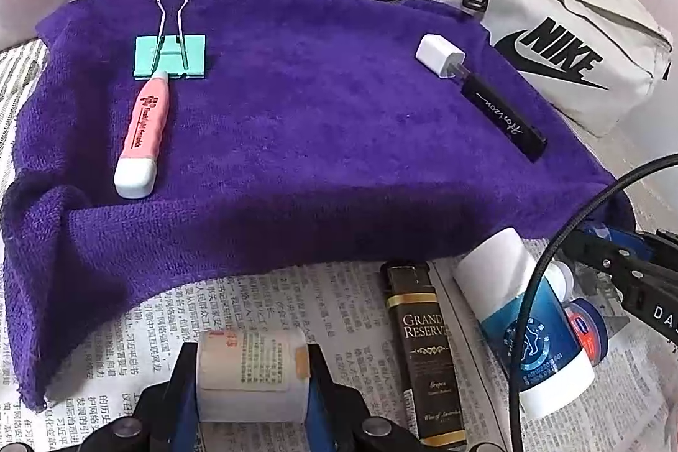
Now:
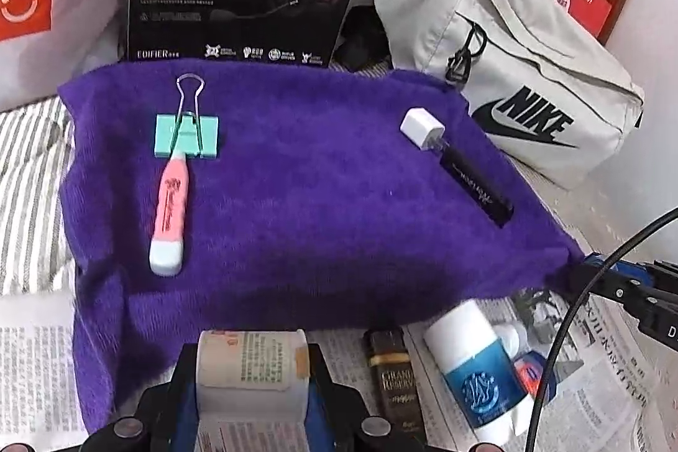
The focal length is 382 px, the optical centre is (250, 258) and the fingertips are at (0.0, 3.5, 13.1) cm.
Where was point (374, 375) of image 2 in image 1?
[393, 319]
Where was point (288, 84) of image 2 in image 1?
[289, 8]
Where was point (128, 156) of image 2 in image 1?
[106, 83]
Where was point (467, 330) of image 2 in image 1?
[508, 267]
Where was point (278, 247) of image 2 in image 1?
[274, 170]
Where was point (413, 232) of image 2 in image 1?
[435, 157]
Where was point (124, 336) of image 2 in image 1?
[60, 255]
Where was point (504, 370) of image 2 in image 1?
[556, 318]
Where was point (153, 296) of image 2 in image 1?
[106, 210]
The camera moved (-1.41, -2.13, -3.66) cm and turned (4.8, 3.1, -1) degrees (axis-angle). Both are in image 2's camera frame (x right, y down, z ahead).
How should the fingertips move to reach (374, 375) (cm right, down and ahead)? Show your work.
Match in image 1: (393, 319)
Lens distortion: too large to triangulate
Estimated depth ≈ 17.5 cm
Right of the camera ≈ 6.1 cm
Down from the camera ≈ 5.7 cm
Offset = (right, down, depth) − fingertips = (6.1, 5.7, 17.5) − (0.0, 3.5, 13.1) = (6.1, 2.2, 4.4) cm
Would the fingertips close on that exact spot? no
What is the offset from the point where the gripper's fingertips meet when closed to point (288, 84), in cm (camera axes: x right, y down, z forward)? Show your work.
Match in image 1: (289, 8)
Lens distortion: too large to triangulate
Estimated depth ≈ 29.0 cm
Right of the camera ≈ 3.1 cm
Down from the camera ≈ -14.3 cm
Offset = (right, down, depth) − fingertips = (3.1, -14.3, 29.0) − (0.0, 3.5, 13.1) = (3.1, -17.8, 15.9) cm
Would the fingertips close on that exact spot? no
